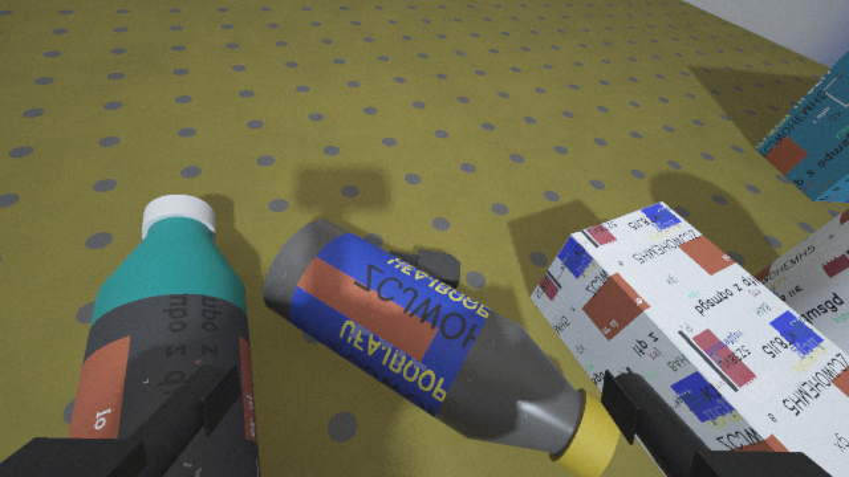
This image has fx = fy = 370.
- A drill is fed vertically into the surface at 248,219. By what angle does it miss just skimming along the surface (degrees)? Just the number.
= 90
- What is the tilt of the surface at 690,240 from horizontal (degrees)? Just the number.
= 0
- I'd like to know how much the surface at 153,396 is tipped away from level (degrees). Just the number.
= 10
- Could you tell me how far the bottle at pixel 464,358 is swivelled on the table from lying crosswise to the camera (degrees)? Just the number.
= 30
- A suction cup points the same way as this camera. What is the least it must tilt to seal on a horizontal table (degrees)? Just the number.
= 41
